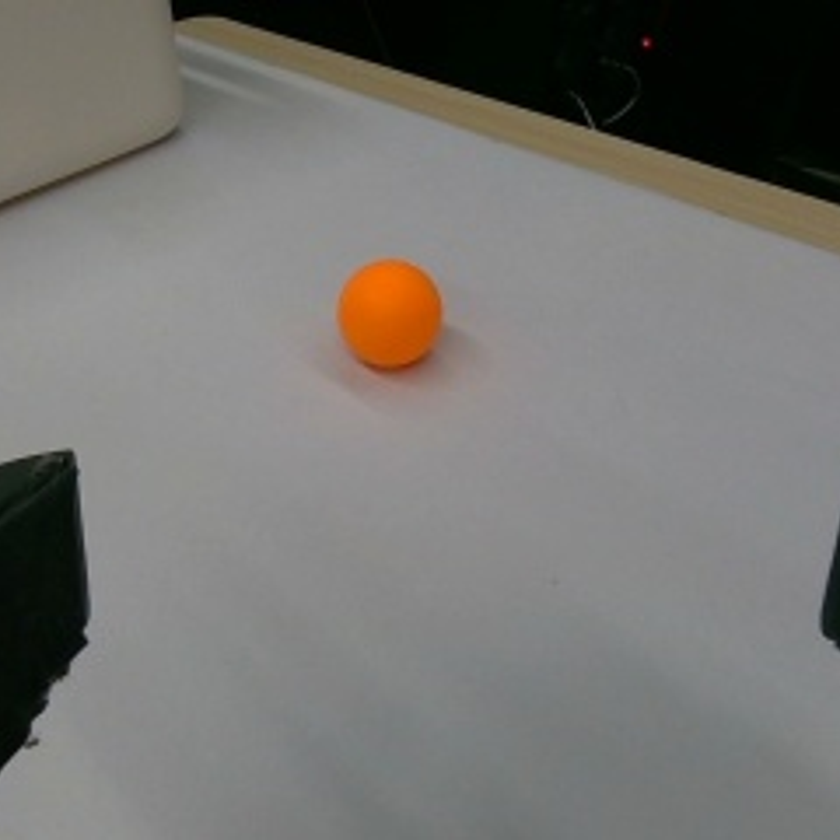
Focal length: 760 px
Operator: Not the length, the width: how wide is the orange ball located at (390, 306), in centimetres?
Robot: Roughly 3.9 centimetres
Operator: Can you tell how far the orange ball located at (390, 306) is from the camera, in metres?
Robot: Roughly 0.274 metres
